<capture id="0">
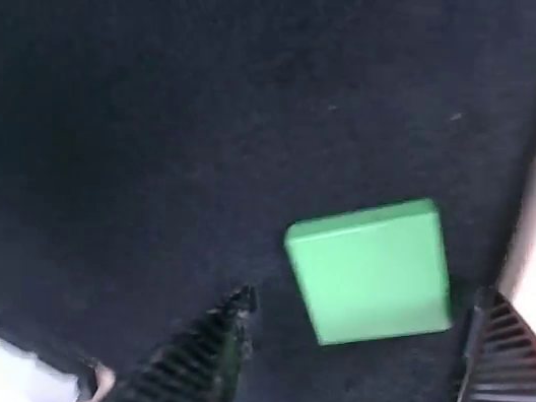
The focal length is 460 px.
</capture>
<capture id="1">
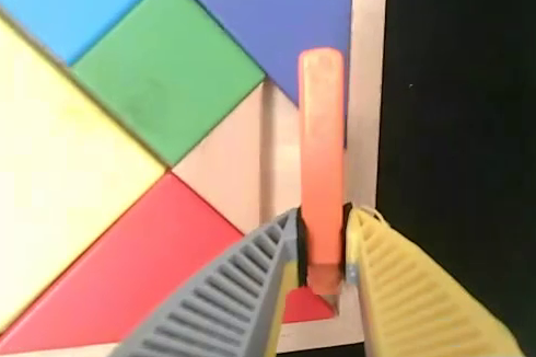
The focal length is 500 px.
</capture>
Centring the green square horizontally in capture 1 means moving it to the right.
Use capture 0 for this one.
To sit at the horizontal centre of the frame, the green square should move left.
